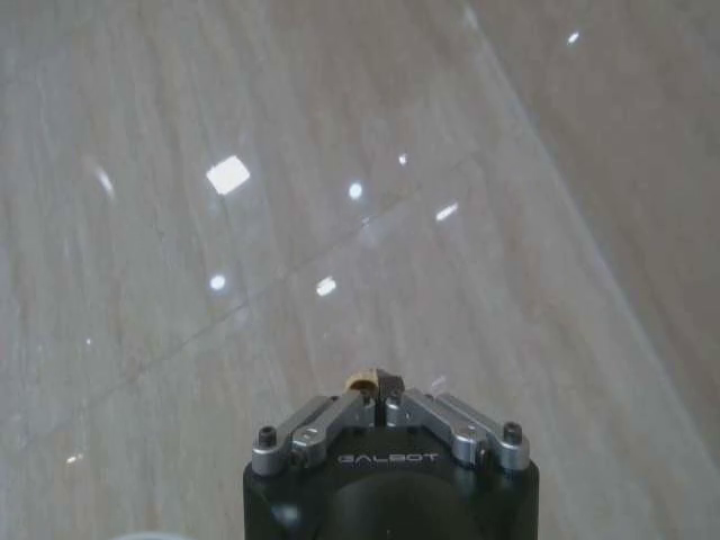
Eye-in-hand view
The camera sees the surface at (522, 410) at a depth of 38.9 cm.
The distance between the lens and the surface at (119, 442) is 42.8 cm.
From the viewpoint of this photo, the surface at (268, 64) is 48.9 cm away.
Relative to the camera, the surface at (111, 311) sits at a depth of 45.6 cm.
